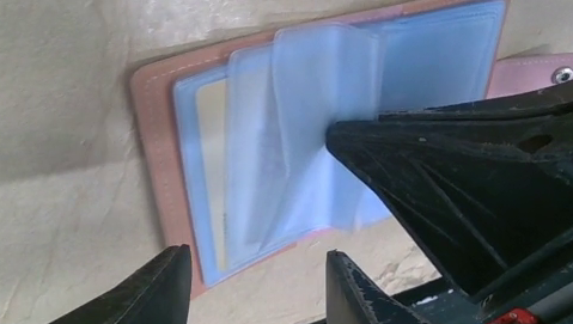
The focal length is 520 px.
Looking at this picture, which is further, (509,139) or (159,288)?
(509,139)

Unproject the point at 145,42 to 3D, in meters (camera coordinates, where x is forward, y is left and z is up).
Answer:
(0.149, 0.041, 0.035)

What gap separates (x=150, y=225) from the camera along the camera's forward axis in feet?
0.62

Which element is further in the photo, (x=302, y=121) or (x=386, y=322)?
(x=302, y=121)

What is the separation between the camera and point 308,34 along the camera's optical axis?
0.17m

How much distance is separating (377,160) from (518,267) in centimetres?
6.0

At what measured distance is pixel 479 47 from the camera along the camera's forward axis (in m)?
0.21

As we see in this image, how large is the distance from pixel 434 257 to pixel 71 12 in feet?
0.46

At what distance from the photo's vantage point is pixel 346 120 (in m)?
0.20

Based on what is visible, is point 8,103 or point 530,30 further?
point 530,30

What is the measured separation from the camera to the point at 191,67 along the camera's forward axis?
161mm

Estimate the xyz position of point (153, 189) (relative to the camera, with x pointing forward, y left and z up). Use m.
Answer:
(0.180, 0.047, -0.010)

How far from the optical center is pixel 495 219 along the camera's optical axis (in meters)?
0.17

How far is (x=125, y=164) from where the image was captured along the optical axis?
169mm

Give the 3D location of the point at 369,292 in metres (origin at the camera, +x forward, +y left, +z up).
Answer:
(0.106, -0.017, -0.027)

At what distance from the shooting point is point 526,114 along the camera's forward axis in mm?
160

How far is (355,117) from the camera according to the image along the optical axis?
0.655 feet

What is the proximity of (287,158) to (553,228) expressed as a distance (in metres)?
0.09

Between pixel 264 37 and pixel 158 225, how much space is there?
7.9cm

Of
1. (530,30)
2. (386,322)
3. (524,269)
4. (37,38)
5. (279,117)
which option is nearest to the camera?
(386,322)

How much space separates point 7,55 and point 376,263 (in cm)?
21.8

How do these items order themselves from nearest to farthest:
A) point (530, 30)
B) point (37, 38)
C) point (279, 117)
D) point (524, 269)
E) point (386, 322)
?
point (386, 322)
point (37, 38)
point (524, 269)
point (279, 117)
point (530, 30)

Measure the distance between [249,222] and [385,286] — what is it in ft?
0.46
